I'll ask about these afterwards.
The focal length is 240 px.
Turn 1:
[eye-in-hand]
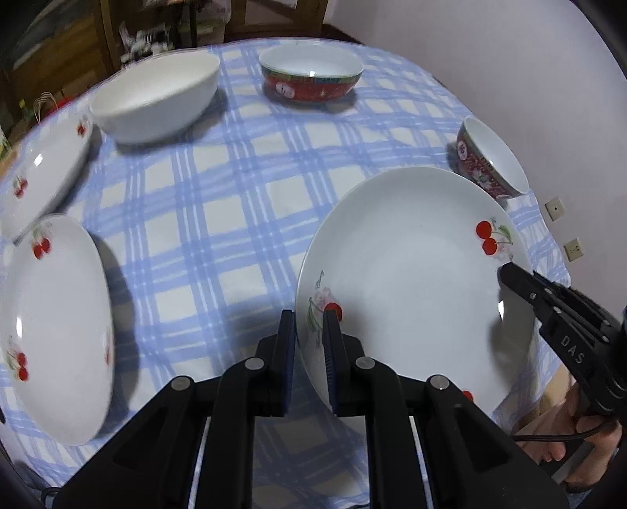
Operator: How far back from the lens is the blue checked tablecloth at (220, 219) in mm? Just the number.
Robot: 164
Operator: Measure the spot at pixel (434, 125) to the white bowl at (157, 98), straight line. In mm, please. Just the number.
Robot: 312
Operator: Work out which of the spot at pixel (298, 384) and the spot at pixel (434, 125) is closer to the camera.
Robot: spot at pixel (298, 384)
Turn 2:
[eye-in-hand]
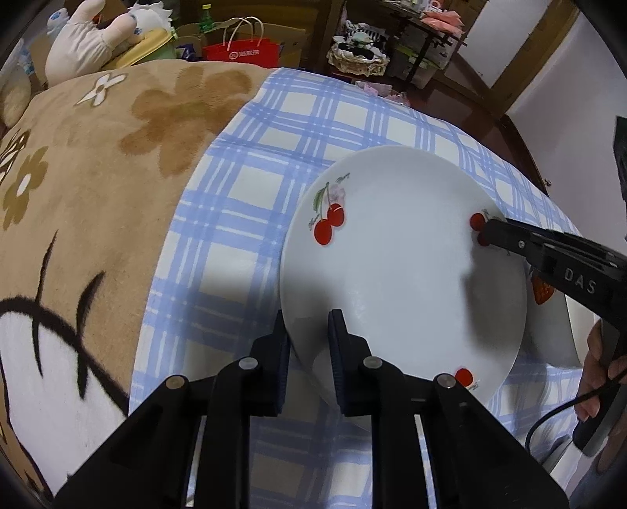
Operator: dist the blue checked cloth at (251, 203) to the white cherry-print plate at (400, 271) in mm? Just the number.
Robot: 104
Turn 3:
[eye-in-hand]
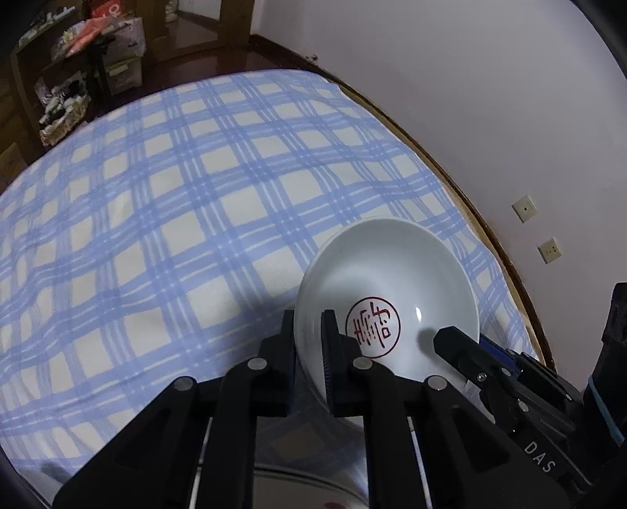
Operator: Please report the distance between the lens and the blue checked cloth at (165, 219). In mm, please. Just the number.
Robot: 160
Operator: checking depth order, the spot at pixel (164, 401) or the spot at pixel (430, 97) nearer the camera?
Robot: spot at pixel (164, 401)
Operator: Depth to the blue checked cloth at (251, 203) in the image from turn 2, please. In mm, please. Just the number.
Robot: 142
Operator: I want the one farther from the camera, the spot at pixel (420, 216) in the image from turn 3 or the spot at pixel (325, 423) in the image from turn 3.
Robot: spot at pixel (420, 216) in the image from turn 3
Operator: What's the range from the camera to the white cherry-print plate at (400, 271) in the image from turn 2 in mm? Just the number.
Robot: 150
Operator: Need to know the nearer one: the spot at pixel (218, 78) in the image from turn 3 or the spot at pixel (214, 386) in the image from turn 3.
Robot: spot at pixel (214, 386) in the image from turn 3
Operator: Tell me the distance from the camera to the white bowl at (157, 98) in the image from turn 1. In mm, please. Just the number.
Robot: 123
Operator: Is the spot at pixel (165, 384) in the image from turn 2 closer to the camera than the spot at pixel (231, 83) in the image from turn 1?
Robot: Yes.
